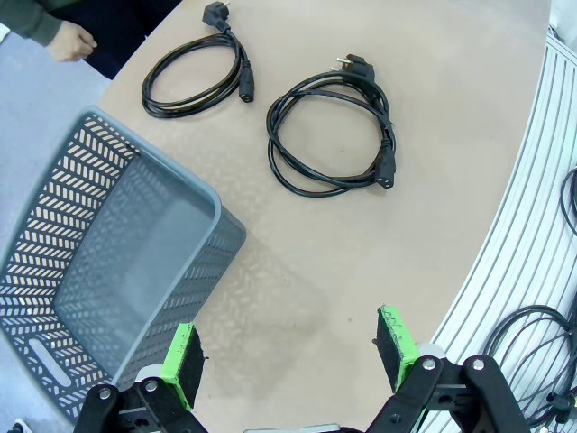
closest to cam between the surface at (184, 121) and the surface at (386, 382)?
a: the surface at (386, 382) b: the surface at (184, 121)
a
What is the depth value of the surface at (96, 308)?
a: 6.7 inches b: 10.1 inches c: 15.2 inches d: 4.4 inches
c
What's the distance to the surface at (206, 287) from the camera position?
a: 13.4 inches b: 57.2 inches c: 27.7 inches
a
